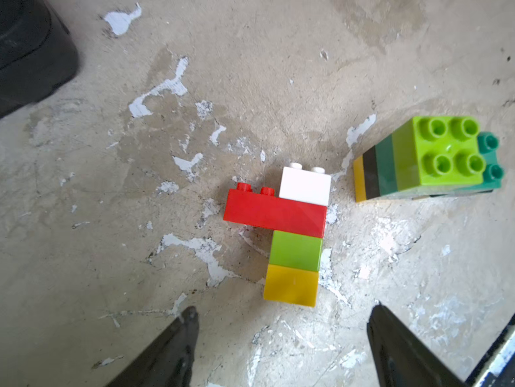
[request] How far apart are the fingertips and the lime brick at (296, 250), in cm? Leave out the unit.
[reply] 4.6
